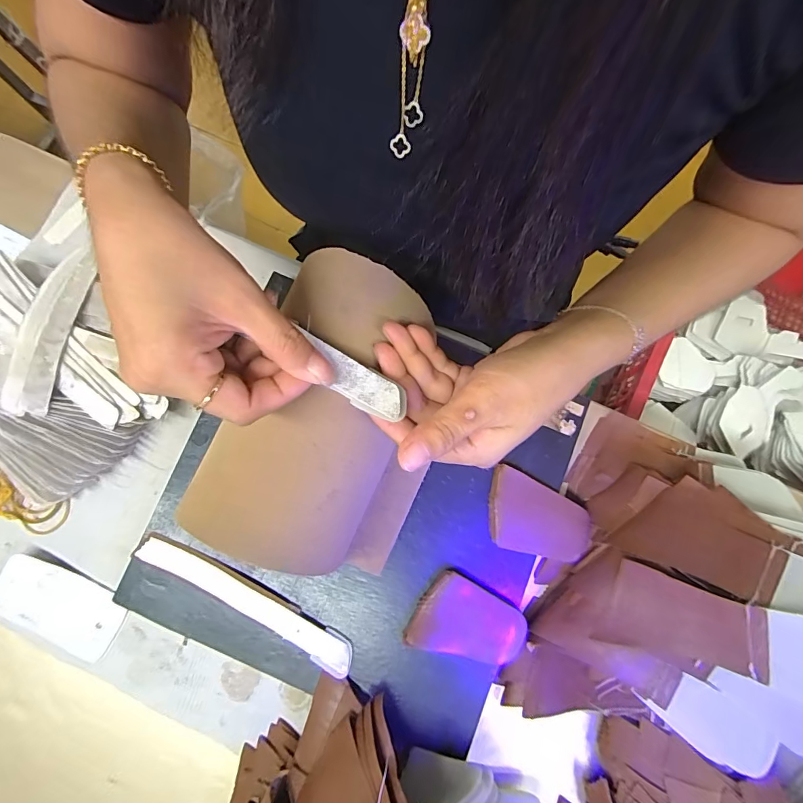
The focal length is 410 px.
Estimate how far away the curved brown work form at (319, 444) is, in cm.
24.2
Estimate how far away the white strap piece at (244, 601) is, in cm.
32.5
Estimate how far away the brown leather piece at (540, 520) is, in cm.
33.8
